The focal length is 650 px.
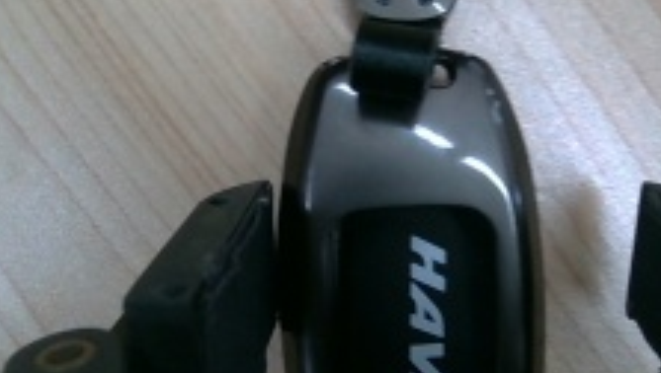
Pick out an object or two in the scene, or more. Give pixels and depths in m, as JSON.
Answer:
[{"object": "glossy key fob", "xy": [410, 327], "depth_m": 0.097}]

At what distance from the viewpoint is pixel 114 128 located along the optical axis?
118 millimetres

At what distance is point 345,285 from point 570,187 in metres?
0.047

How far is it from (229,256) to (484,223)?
0.039 metres

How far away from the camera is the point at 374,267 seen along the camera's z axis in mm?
97

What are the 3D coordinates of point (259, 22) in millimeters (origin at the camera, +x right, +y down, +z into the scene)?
(-12, -29, 116)

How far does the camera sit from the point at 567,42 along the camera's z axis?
11.1 centimetres

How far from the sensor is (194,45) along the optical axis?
0.117 meters

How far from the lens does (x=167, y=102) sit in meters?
0.117

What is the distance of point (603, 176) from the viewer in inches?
4.37

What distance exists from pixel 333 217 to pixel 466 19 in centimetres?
4.7

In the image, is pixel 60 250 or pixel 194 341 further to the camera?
pixel 60 250

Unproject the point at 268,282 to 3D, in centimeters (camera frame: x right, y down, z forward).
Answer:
(-0.8, 1.3, 8.6)

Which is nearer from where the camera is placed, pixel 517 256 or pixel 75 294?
pixel 517 256

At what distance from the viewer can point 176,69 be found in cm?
11.7

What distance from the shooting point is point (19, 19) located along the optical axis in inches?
4.70

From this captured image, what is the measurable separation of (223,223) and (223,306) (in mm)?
13
